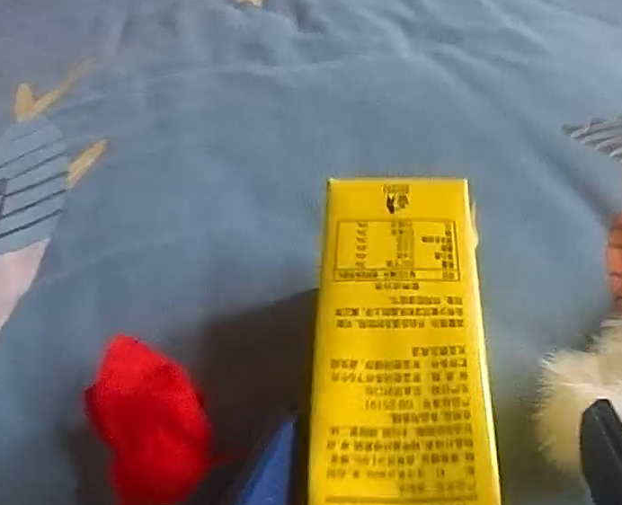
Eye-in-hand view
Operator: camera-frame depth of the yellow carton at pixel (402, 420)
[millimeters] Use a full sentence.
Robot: The yellow carton at pixel (402, 420) appears at a camera distance of 108 millimeters.
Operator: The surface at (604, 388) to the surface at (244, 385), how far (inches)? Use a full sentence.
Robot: The estimated distance from the surface at (244, 385) to the surface at (604, 388) is 4.2 inches.
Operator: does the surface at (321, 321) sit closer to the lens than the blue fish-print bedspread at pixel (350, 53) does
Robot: yes
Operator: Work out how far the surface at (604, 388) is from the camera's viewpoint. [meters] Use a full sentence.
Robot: The z-distance from the camera to the surface at (604, 388) is 0.115 meters.
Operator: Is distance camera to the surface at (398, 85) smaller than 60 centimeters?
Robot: yes
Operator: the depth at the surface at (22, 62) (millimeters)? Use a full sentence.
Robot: The depth of the surface at (22, 62) is 357 millimeters.
